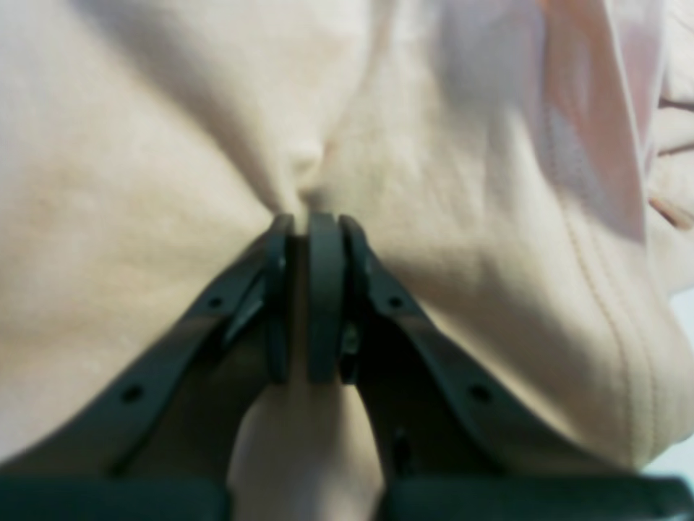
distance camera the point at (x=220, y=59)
The camera is 10.7 centimeters from the point at (x=220, y=59).
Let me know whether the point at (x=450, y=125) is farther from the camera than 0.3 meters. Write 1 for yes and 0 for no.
0
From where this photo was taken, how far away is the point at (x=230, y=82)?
It's about 10.8 centimeters away.
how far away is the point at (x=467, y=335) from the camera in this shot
About 12.1 centimeters.
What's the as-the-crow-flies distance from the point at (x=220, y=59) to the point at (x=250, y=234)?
4.9 centimeters or so.
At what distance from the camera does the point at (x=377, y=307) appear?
Roughly 7.9 centimeters from the viewpoint.
